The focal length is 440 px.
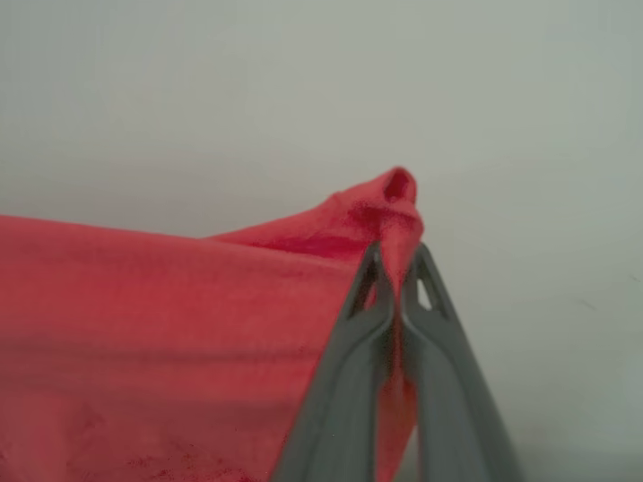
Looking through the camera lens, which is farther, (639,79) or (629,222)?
(629,222)

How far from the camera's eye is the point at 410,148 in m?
0.242

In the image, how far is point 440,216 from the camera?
0.850 ft

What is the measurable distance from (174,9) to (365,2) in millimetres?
100

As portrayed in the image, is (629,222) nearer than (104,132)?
Yes

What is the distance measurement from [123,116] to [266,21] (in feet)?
0.348

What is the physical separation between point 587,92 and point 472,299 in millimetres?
147

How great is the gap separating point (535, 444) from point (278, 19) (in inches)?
14.91

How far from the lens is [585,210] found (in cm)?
23.4

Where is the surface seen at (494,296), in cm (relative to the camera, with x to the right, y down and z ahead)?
(11.5, 3.8, 28.1)

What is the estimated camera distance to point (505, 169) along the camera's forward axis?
234 mm

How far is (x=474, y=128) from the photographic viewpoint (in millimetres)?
226

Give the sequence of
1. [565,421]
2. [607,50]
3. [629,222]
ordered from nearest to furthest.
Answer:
[607,50] < [629,222] < [565,421]

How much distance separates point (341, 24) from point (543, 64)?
10.3 cm

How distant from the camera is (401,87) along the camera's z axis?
22.6 cm

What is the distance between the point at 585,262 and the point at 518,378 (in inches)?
4.43

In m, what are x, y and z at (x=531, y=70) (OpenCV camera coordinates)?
(0.105, -0.086, 0.204)

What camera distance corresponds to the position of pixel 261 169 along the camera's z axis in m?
0.272

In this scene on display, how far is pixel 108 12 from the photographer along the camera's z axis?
245 mm

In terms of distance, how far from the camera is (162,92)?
260 millimetres

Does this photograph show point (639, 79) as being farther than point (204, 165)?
No

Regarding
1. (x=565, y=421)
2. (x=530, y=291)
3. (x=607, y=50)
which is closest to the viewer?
(x=607, y=50)

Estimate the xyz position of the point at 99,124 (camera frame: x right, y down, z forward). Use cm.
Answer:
(-13.1, -6.9, 28.0)
